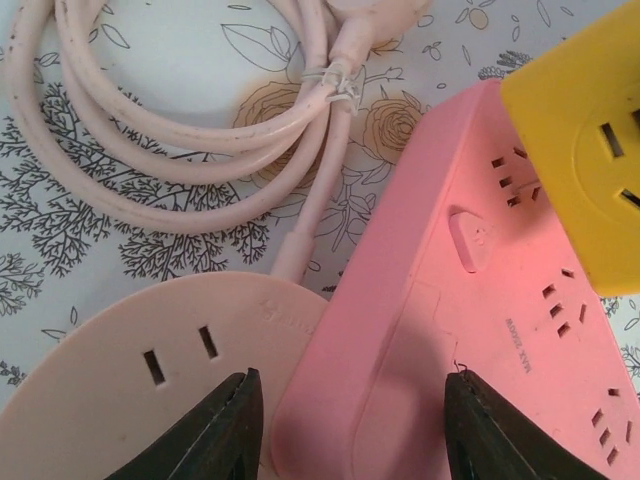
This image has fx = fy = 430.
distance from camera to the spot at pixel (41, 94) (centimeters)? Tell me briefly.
Close to 13.7 centimeters.
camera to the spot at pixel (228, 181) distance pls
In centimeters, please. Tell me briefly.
About 14.4 centimeters.
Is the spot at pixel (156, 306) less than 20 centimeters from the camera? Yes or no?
Yes.
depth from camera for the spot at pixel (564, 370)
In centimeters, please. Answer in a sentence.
It's roughly 11.6 centimeters from the lens.
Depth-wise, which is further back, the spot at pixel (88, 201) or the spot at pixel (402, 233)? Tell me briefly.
Looks like the spot at pixel (88, 201).
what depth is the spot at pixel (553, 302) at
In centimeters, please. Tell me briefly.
Approximately 11.8 centimeters.
